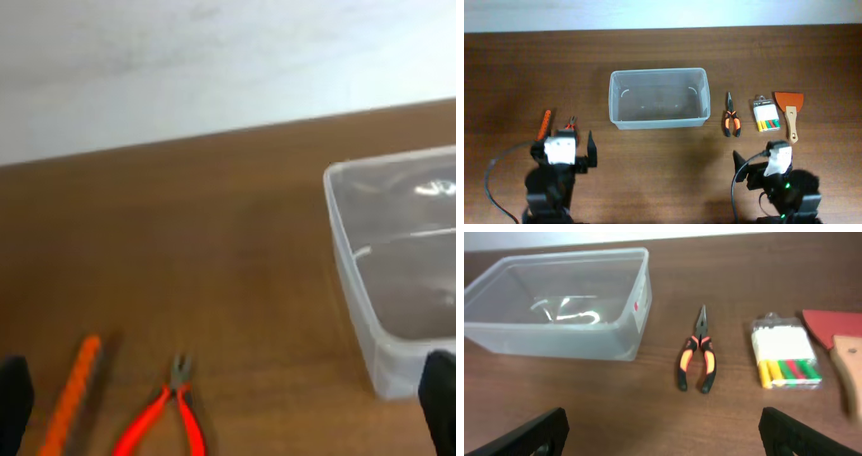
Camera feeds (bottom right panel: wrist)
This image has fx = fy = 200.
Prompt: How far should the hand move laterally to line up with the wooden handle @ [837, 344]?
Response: That's 9.7 inches to the right.

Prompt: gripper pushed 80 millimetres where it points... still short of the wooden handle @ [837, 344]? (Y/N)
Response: Y

